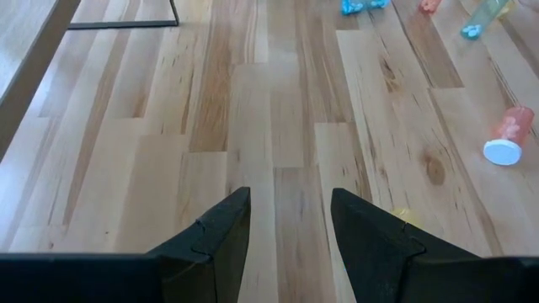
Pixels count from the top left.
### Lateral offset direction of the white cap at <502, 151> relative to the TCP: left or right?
Confirmed: right.

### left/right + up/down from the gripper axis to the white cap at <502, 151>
It's 20.1 cm to the right and 2.7 cm down.

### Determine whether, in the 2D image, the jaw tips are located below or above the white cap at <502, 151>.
The jaw tips appear below the white cap at <502, 151> in the 2D image.

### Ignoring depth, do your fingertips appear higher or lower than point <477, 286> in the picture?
In the picture, the fingertips appear higher than point <477, 286>.

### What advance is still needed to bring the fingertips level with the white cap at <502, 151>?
Roughly 13.8 cm.

